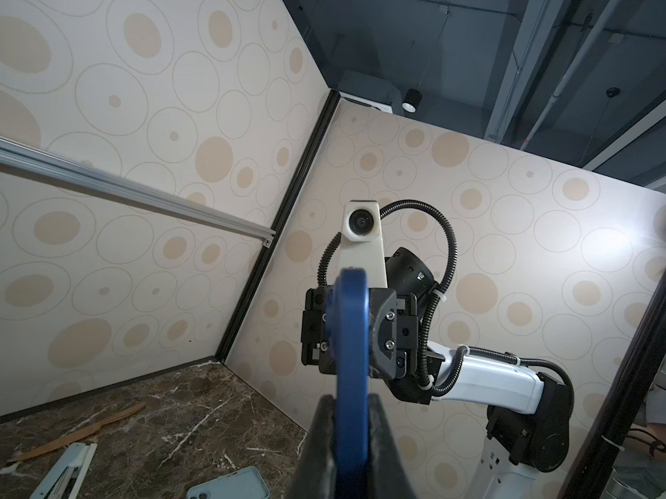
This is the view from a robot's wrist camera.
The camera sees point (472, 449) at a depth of 713 mm.
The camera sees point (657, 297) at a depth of 594 mm.
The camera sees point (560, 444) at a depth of 368 mm.
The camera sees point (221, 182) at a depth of 725 mm.
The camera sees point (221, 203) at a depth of 750 mm.
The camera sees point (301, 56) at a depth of 779 mm.
